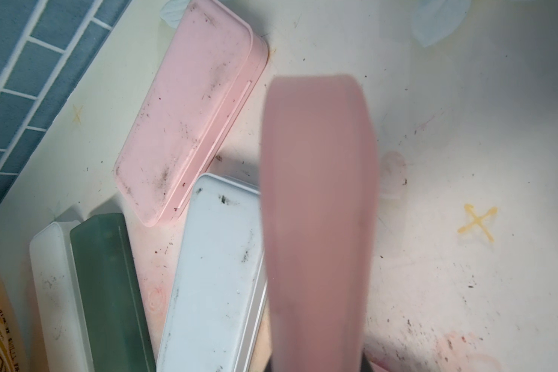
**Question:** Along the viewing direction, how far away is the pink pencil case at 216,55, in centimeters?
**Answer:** Approximately 21.5 cm.

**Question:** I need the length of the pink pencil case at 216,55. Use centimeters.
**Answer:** Approximately 19.9 cm.

